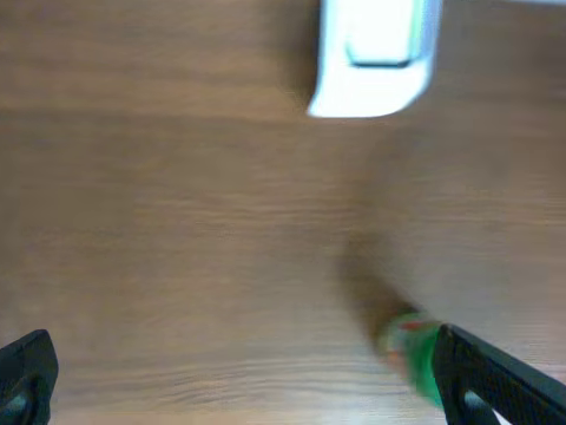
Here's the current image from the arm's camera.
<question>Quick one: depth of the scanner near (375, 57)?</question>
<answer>Roughly 0.330 m.</answer>
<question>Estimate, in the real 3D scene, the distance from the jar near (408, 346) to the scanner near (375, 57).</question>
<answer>Roughly 0.249 m.</answer>
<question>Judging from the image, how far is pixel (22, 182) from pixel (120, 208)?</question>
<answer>Roughly 0.092 m.</answer>
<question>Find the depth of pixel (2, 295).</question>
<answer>Roughly 0.325 m.</answer>
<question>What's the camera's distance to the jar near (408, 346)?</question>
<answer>Roughly 0.342 m.</answer>
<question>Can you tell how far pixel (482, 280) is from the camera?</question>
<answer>Roughly 0.421 m.</answer>
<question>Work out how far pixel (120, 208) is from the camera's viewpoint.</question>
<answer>Roughly 0.349 m.</answer>
